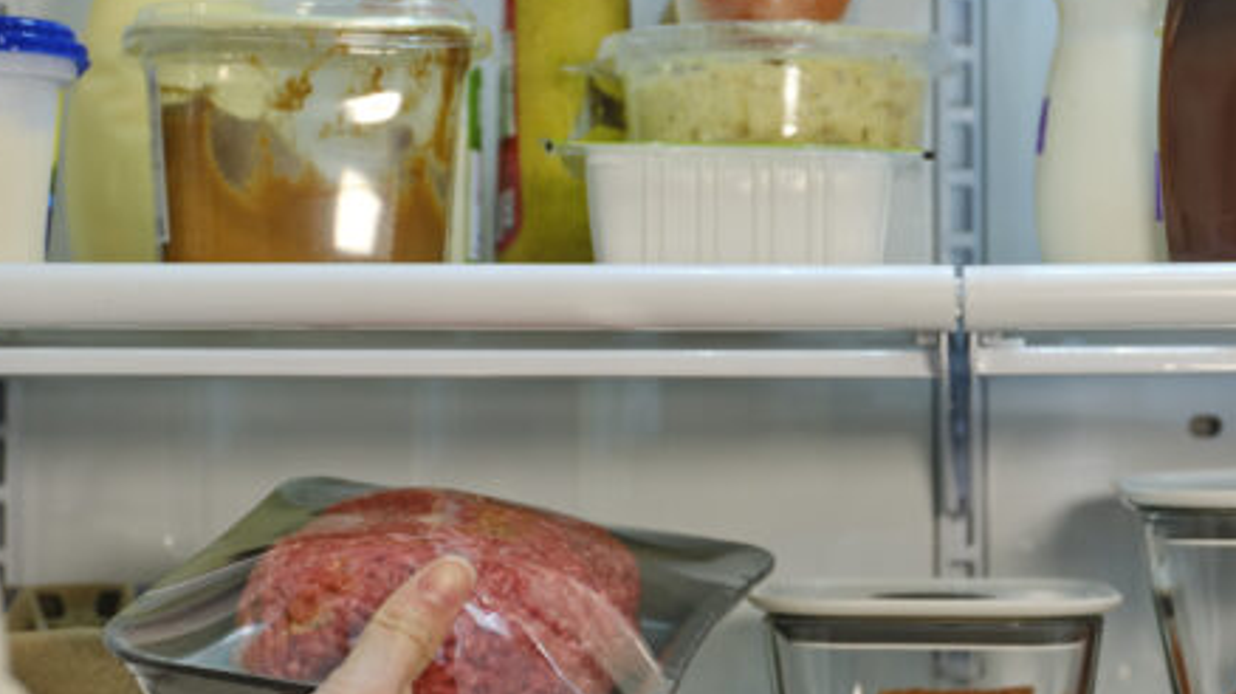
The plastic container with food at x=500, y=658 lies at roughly 1.010 m from the camera.
